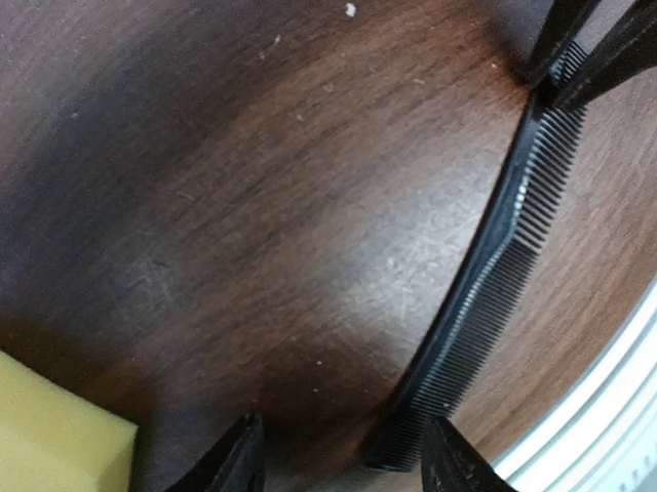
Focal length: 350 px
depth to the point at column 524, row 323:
10 cm
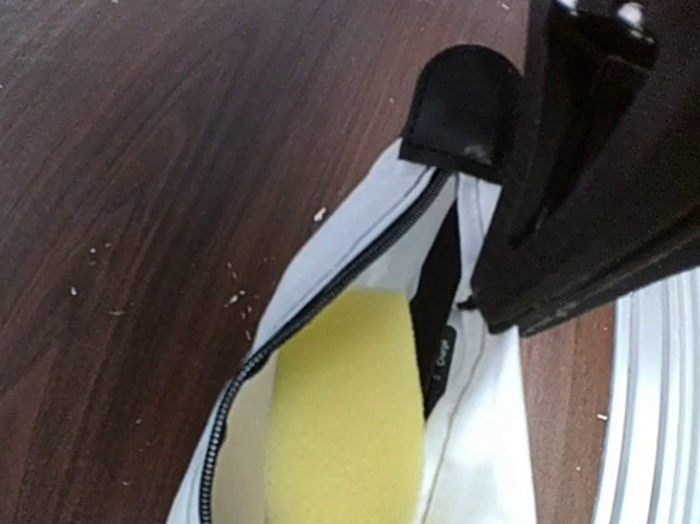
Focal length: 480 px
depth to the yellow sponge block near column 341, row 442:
8 cm
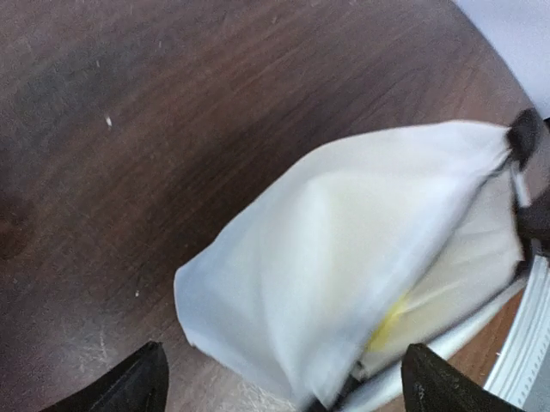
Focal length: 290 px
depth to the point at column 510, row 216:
11 cm
